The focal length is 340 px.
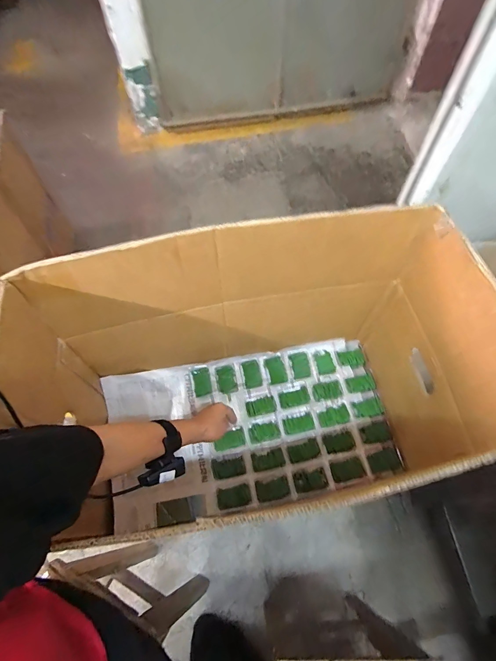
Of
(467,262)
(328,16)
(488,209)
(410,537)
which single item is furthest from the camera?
(328,16)

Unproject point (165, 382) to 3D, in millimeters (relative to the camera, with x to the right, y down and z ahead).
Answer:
(-182, 126, 729)

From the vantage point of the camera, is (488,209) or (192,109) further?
(192,109)

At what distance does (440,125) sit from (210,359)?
56.8 centimetres

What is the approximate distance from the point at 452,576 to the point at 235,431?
717 mm

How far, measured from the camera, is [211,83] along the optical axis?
1.69 m

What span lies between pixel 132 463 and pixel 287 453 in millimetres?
349

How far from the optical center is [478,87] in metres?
0.52

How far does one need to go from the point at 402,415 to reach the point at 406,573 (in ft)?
1.79

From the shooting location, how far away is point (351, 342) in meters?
0.79

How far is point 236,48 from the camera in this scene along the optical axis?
1.65 metres

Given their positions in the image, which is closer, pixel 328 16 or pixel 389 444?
pixel 389 444

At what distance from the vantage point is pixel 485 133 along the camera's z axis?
59.3 centimetres

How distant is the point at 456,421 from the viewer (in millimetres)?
514

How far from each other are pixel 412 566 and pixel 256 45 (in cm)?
209.5

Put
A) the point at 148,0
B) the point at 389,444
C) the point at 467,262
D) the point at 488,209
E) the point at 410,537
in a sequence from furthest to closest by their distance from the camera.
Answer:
the point at 148,0, the point at 410,537, the point at 488,209, the point at 389,444, the point at 467,262

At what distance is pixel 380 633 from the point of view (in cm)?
61.8

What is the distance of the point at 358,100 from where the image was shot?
1.81 m

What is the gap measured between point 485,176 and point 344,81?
1.40 m

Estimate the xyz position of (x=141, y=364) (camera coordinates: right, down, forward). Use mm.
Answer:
(-222, 81, 694)

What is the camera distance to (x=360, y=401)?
0.72 m

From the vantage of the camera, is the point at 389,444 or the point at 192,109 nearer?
the point at 389,444

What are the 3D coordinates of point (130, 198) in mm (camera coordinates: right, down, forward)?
(-553, -590, 1681)
